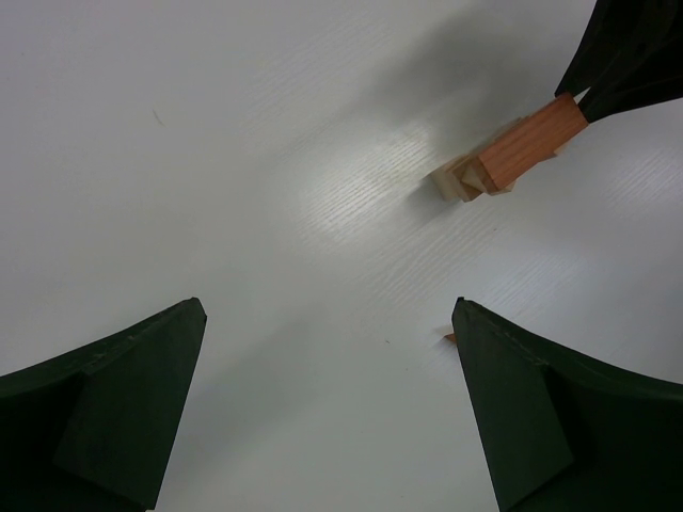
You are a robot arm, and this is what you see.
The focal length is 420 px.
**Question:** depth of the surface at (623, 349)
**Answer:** About 41.1 cm

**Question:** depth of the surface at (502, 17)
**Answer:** About 38.7 cm

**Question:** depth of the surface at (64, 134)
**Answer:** About 32.5 cm

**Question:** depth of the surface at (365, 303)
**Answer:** About 36.7 cm

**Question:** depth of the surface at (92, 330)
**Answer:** About 32.9 cm

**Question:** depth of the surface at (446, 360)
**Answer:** About 38.0 cm

